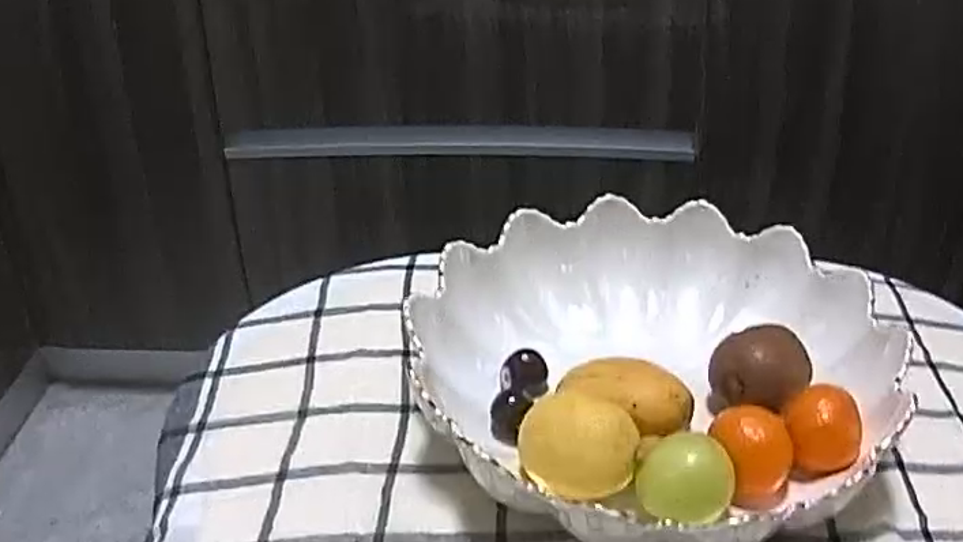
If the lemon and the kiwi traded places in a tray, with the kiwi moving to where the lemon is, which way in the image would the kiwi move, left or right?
left
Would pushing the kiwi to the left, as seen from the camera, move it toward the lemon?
yes
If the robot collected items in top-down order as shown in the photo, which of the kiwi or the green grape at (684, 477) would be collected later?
the green grape
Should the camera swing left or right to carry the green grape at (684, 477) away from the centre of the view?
left
